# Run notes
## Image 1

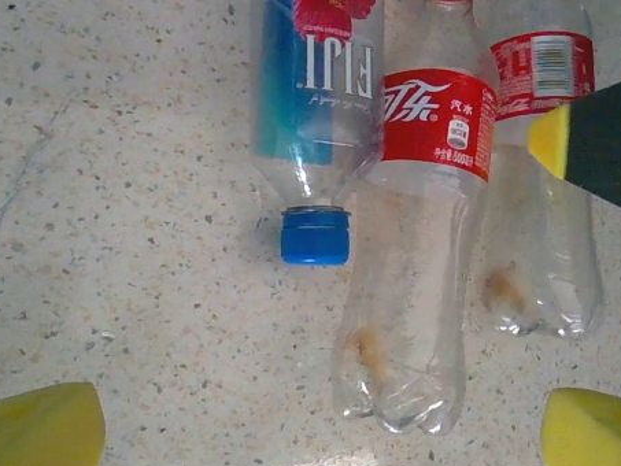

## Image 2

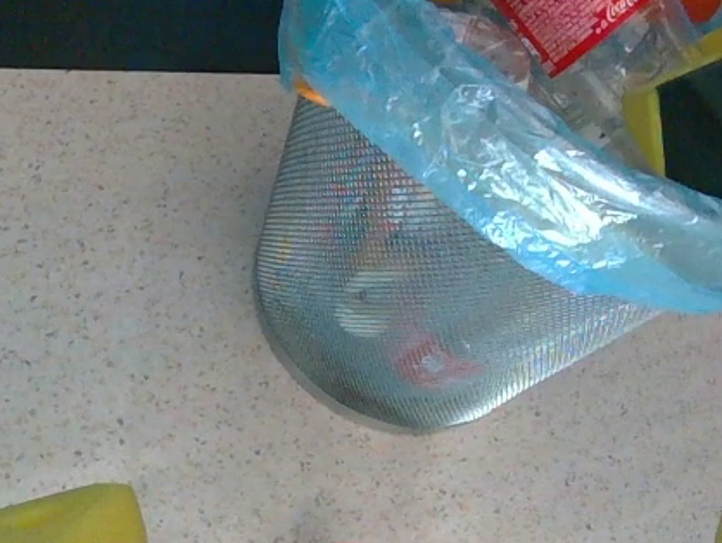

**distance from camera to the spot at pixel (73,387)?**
39.4 centimeters

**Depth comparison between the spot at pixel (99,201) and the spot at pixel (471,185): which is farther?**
the spot at pixel (99,201)

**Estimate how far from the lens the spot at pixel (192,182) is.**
48.9 centimeters

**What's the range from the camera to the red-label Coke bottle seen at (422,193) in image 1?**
24.3 centimeters

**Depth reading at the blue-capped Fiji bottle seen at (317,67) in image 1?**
21.9 centimeters

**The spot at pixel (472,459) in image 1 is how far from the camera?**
30.3 centimeters

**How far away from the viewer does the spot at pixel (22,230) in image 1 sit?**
21.4 centimeters

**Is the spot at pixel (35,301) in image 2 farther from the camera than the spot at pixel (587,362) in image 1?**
yes

